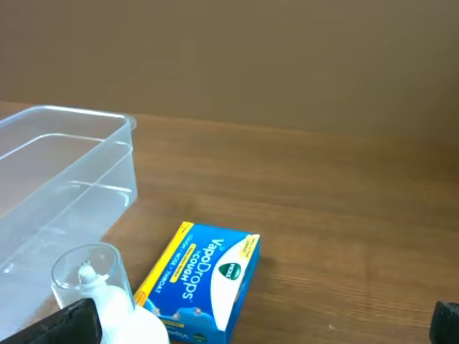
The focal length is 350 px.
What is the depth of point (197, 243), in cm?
32.3
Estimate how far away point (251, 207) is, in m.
0.425
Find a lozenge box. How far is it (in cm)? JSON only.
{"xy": [191, 291], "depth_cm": 27.8}
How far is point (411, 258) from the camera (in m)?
0.367
